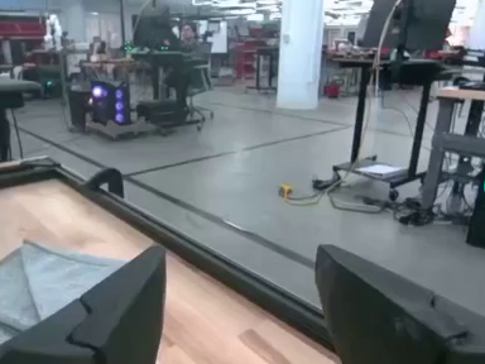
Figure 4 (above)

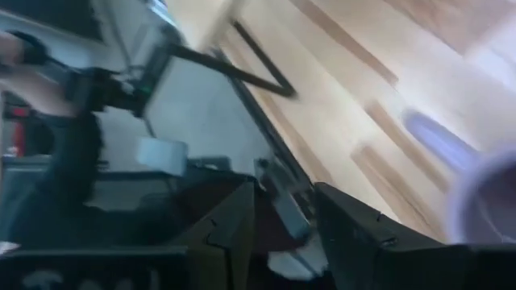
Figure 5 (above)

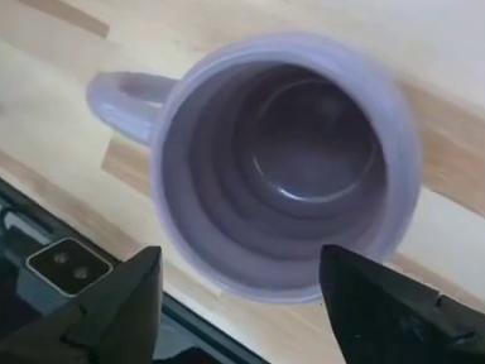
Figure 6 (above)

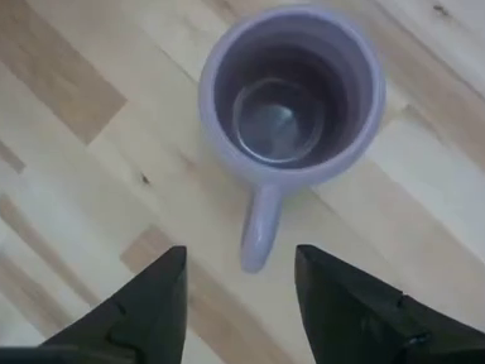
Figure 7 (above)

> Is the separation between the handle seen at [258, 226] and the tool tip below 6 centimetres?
no
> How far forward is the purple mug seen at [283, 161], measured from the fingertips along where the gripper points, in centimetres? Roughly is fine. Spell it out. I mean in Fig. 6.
eleven centimetres
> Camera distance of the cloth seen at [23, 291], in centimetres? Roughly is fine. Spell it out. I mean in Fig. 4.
forty-one centimetres
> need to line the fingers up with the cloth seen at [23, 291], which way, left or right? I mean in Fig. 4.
left
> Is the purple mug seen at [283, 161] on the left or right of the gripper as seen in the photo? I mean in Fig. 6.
right
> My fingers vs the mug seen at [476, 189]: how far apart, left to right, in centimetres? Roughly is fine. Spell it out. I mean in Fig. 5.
right by ten centimetres
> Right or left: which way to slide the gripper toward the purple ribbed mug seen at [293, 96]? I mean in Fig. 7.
right
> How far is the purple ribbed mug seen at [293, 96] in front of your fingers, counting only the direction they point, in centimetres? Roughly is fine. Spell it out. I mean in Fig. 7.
nineteen centimetres
